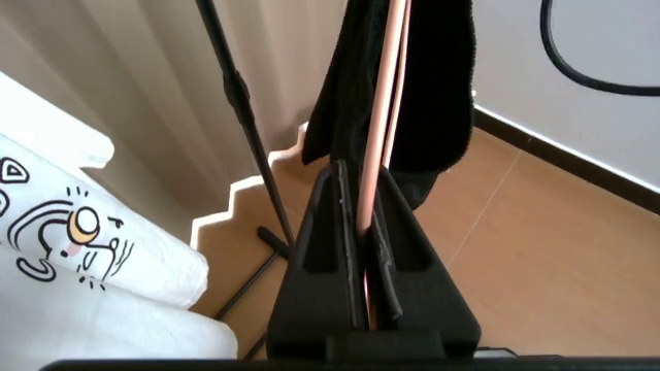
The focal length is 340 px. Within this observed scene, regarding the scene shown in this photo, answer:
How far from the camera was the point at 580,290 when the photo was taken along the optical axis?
1.10 meters

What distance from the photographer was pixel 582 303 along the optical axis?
1.08 meters

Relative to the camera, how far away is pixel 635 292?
42.37 inches

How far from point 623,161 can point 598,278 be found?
417 mm

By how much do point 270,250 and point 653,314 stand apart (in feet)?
4.17

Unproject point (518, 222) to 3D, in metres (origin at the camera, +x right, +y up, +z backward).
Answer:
(0.725, -0.133, -1.254)

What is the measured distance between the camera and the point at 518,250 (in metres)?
1.20

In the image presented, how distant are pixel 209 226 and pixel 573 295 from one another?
133.7 cm

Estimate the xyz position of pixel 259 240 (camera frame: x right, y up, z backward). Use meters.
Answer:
(-0.265, -0.208, -1.288)

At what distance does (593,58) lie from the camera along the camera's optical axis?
97.6 cm

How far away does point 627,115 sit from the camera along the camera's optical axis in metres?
1.03

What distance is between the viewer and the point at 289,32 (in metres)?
1.02

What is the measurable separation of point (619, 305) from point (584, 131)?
59.0cm

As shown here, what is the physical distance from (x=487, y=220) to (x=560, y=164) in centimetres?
38.3

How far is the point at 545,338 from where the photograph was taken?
1.03 m

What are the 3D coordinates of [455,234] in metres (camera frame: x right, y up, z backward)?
(0.481, -0.179, -1.247)

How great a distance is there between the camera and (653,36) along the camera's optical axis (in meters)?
0.86

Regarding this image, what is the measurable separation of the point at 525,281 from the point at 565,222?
0.30m
